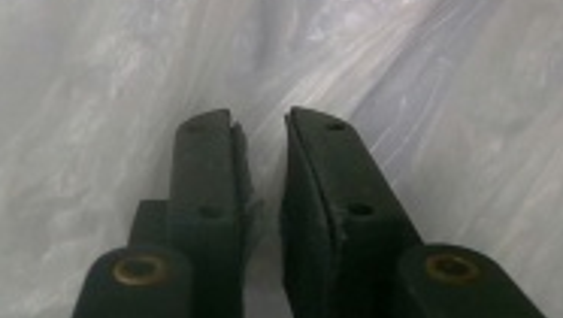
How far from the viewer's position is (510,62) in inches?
4.67

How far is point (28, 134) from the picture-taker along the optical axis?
4.60 inches

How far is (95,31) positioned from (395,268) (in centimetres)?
7.1

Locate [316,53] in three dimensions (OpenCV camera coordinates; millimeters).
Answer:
(6, -19, 120)

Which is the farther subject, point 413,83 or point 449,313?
point 413,83

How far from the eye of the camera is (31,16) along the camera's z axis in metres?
0.119

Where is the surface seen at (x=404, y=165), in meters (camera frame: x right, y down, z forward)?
(0.021, 0.001, 0.117)

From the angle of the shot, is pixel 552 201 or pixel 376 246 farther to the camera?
pixel 552 201

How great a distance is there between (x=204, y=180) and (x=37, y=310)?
47 mm

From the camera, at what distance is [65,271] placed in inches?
4.52

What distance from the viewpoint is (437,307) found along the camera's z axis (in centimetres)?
6.9

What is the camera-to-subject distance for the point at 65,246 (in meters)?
0.115

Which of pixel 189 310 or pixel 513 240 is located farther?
pixel 513 240

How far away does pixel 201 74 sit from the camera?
116 millimetres

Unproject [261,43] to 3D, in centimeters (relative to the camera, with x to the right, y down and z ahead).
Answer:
(-0.4, -2.1, 12.0)

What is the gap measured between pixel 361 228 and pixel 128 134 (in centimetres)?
5.2

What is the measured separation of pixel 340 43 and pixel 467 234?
0.039m

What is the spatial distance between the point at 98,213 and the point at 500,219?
0.222 ft

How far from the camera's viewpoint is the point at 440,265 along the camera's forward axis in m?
0.077

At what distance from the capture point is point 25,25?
119 mm
